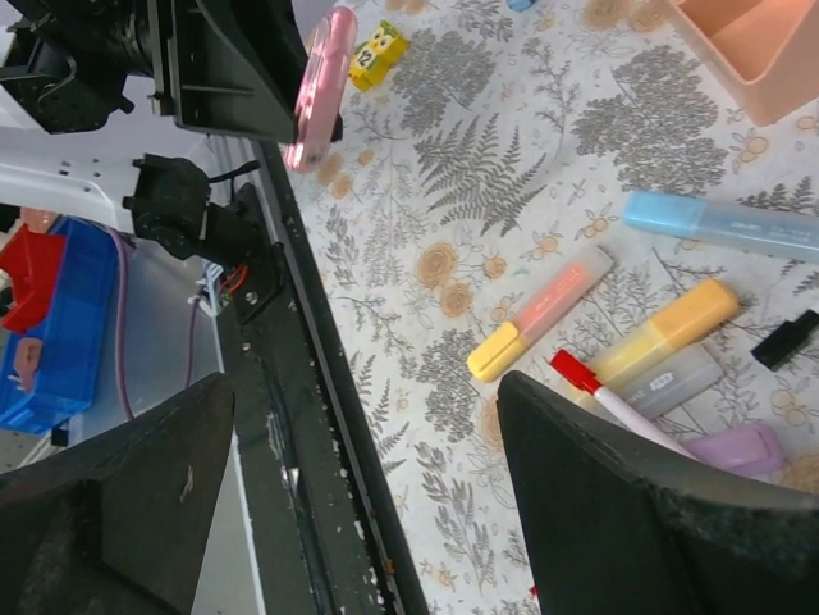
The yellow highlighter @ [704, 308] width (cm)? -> 2.2
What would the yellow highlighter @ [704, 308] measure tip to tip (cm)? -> 8.2
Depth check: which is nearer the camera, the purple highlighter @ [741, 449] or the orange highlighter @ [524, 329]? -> purple highlighter
